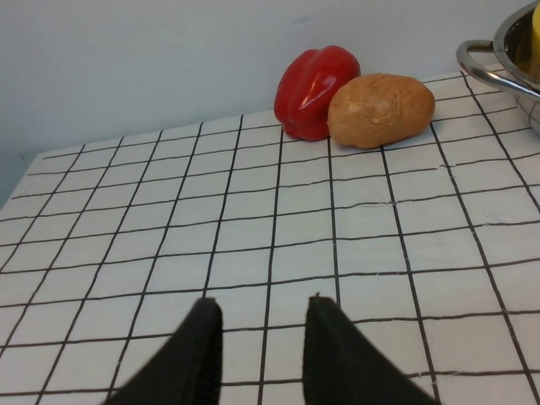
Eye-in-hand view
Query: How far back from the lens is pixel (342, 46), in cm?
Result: 53.5
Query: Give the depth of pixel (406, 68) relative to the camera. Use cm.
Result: 55.1
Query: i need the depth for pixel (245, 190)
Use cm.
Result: 44.6
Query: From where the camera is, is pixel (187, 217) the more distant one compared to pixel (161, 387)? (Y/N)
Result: Y
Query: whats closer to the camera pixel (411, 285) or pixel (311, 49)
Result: pixel (411, 285)
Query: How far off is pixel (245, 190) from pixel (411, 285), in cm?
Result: 17.6
